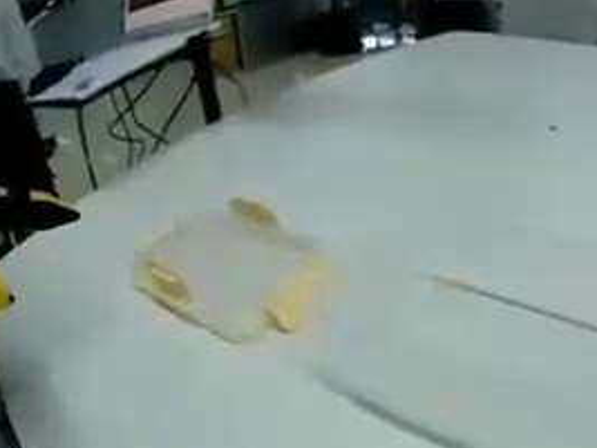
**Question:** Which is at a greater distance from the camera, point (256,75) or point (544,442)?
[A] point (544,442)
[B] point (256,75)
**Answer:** B

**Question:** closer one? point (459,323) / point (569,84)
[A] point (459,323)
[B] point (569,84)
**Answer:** A

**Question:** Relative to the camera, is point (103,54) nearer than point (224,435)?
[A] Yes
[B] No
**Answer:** B

